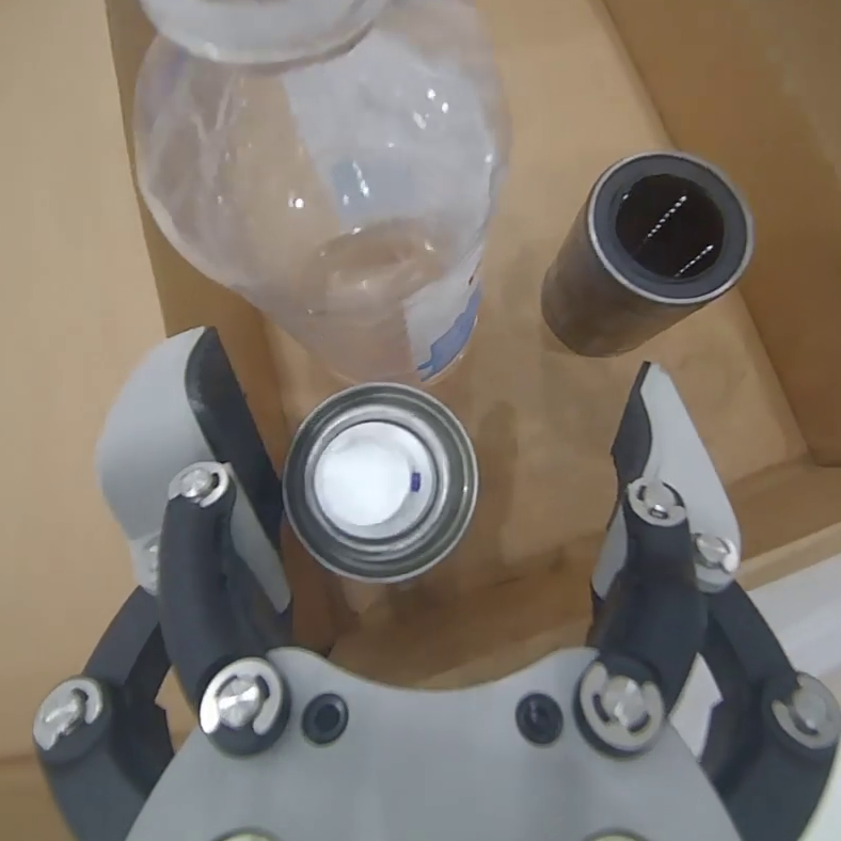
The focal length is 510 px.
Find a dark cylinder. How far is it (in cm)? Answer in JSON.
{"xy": [662, 235], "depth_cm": 17.0}
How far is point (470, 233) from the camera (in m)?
0.094
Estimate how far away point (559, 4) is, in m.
0.252
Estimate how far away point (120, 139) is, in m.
0.164
